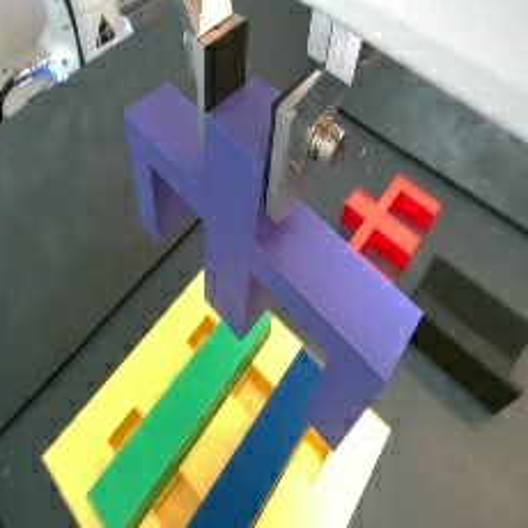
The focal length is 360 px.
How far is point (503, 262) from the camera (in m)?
0.489
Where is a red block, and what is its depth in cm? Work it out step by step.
Position in the image: (375, 226)
Opposite edges: (349, 195), (420, 237)
Apparent span = √((420 - 349)² + (237 - 195)²) = 82 px
Real span ≈ 11.4 cm
Depth = focal length · real span / apparent span = 360 · 11.4 / 82 = 50.0 cm
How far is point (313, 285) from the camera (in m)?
0.152
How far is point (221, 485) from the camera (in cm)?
29.3
